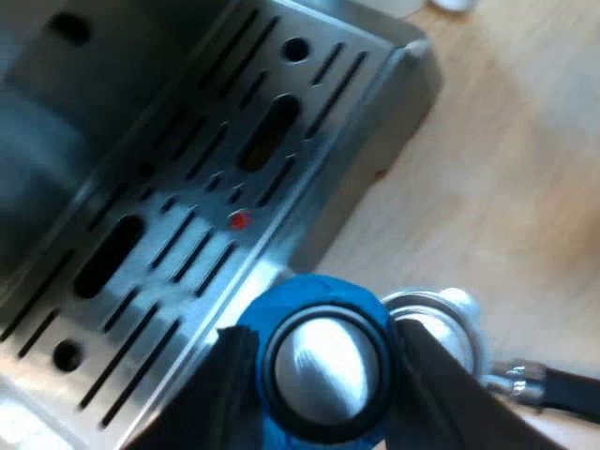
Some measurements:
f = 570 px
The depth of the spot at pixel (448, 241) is 0.341 m.
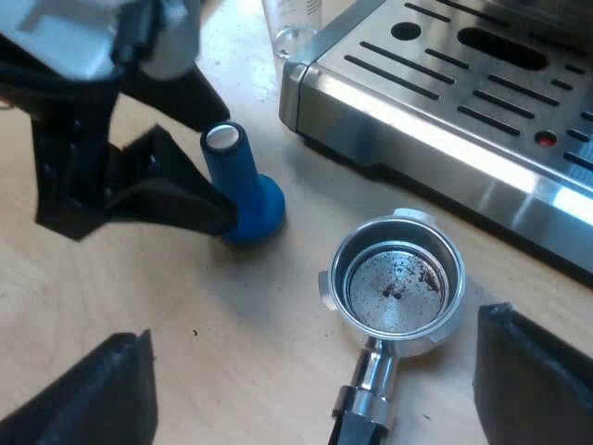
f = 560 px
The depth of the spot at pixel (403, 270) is 0.266 m.
